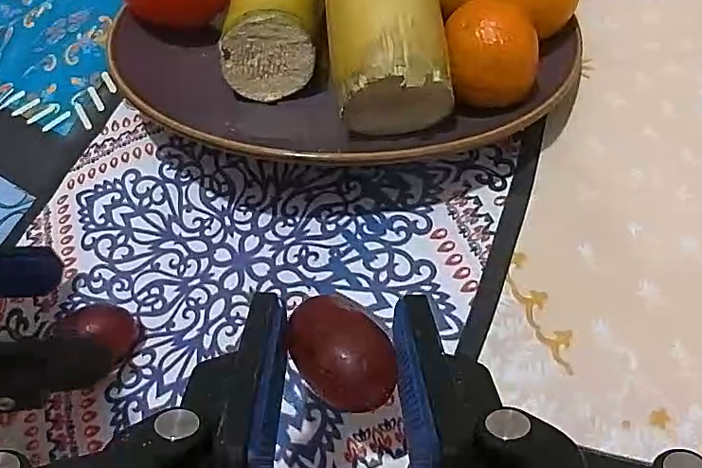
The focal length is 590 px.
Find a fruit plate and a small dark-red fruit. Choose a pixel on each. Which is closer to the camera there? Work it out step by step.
Fruit plate: pixel (200, 77), depth ≈ 22.6 cm
Small dark-red fruit: pixel (344, 351), depth ≈ 11.1 cm
Comparison: 11.1 < 22.6
Closer to the camera: small dark-red fruit
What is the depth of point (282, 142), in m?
0.189
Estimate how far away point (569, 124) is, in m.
0.202
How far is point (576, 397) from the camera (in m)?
0.148
